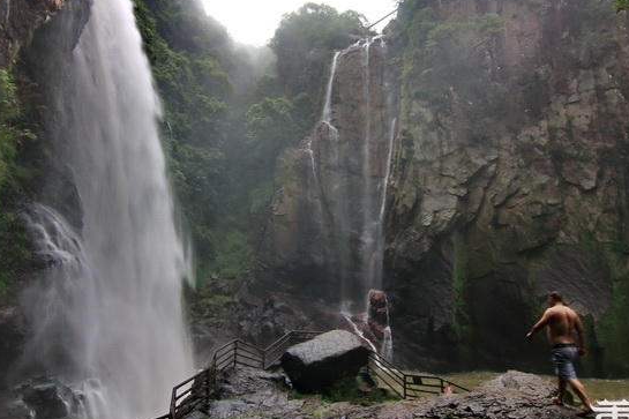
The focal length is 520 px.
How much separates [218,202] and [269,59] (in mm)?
16165

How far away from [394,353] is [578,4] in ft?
45.5

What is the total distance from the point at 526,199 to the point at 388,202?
201 inches

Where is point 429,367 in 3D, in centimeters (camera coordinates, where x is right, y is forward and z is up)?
(356, 1629, -488)

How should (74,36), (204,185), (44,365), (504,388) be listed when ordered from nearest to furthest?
(504,388) → (44,365) → (74,36) → (204,185)

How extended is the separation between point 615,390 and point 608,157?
7.18 m

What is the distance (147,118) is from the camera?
1951cm

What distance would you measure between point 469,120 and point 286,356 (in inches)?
462

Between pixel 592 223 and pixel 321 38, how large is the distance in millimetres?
16781

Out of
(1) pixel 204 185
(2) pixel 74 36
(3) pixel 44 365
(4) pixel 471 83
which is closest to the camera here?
(3) pixel 44 365

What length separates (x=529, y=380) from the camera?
852 centimetres

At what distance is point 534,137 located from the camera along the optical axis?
688 inches

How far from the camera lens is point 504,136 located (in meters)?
17.9

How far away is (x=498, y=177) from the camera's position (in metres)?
17.4

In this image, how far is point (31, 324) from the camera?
12.3 metres

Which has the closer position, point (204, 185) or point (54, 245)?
point (54, 245)

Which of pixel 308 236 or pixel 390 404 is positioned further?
pixel 308 236

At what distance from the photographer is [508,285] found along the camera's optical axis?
16.1 m

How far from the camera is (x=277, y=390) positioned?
1032 cm

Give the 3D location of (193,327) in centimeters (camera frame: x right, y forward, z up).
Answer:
(-457, 1953, -442)

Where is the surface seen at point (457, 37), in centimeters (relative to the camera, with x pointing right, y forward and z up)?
(551, 1979, 664)

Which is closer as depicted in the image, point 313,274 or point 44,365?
point 44,365

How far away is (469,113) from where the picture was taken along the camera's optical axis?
18717 mm
